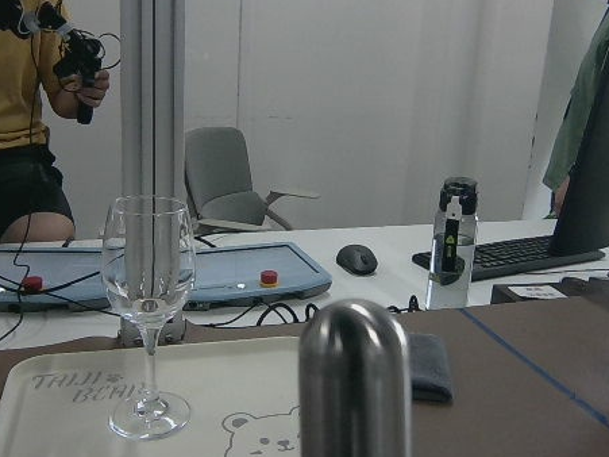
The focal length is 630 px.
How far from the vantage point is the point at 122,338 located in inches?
27.25

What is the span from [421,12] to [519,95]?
705 mm

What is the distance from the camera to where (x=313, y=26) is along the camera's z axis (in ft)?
8.783

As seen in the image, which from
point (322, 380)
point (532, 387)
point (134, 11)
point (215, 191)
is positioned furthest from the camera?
point (215, 191)

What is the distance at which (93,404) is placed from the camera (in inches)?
22.87

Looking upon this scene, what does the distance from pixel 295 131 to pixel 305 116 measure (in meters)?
0.082

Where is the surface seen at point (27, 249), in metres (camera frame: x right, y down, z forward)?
(-0.523, 0.039, 1.195)

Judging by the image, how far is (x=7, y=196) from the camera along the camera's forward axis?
1.474 m

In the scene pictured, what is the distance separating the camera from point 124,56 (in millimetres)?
604

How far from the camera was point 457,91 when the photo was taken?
2683mm

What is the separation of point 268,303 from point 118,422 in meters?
0.541

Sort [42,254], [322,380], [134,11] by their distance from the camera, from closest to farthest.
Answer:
[322,380] → [134,11] → [42,254]

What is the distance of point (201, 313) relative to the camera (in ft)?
3.415

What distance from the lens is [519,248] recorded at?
4.646 ft

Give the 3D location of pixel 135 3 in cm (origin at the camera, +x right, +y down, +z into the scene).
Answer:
(-16.1, -21.4, 59.4)

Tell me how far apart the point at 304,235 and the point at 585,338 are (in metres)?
0.779

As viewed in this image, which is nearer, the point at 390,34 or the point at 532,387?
the point at 532,387

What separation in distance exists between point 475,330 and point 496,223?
0.934m

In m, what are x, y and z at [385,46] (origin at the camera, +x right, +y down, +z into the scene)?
(0.367, -0.823, 2.817)

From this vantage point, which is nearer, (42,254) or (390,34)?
(42,254)

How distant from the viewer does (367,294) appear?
3.778ft

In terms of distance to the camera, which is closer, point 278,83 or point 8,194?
point 8,194

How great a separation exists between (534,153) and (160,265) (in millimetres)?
2145
